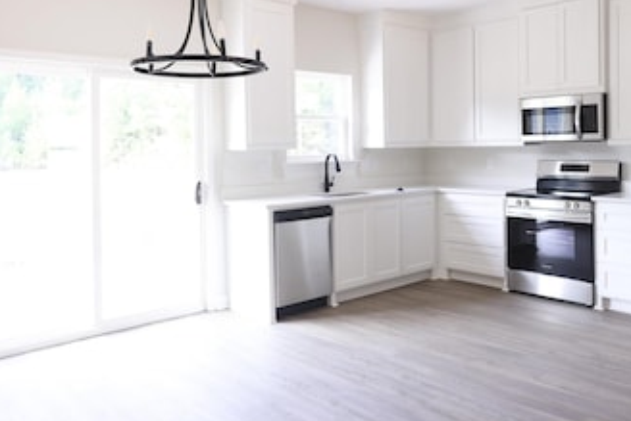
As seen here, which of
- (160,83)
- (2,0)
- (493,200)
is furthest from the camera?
(493,200)

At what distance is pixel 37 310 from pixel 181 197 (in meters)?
1.35

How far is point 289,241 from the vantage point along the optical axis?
16.4ft

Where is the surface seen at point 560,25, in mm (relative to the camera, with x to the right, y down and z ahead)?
(2114, -1599, 5298)

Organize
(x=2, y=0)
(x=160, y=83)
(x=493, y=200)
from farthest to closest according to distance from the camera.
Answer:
(x=493, y=200), (x=160, y=83), (x=2, y=0)

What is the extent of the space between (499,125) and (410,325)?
2.28 m

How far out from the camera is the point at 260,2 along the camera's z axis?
495cm

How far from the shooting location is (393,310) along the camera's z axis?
17.1 ft

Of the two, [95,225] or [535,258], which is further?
[535,258]

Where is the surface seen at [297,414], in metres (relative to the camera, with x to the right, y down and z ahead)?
(-0.10, 1.03, 3.25)

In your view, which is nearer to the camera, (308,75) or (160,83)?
(160,83)

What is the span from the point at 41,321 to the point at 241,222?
5.43ft

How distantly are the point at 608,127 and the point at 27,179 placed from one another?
4.53 m

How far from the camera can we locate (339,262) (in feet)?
17.7

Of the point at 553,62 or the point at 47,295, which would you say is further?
the point at 553,62

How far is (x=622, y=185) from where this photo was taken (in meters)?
5.47

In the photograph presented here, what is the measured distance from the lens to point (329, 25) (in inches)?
235

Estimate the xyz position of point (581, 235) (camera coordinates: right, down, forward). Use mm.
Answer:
(2176, 194, 5157)

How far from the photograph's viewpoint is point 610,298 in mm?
5078

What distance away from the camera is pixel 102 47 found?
4.39 m

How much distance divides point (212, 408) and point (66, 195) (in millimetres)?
1987

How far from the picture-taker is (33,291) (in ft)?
14.1

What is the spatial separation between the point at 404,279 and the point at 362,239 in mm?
807
